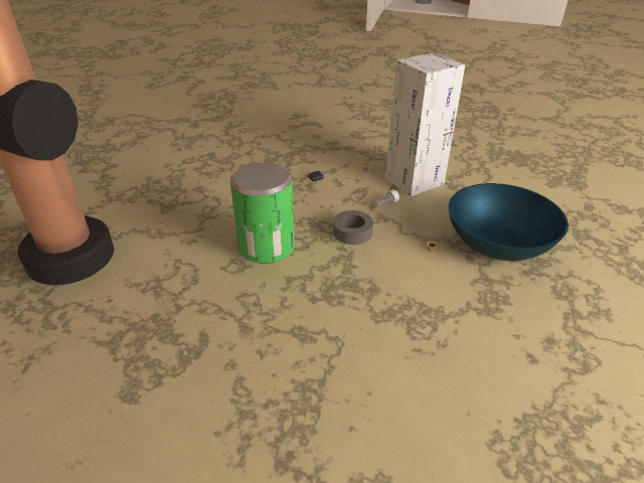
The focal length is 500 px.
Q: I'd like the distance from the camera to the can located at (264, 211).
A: Around 58.9 cm.
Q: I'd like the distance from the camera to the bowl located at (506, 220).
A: Around 70.4 cm.
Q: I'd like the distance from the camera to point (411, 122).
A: Around 71.1 cm.
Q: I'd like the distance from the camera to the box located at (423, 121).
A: Around 69.6 cm.
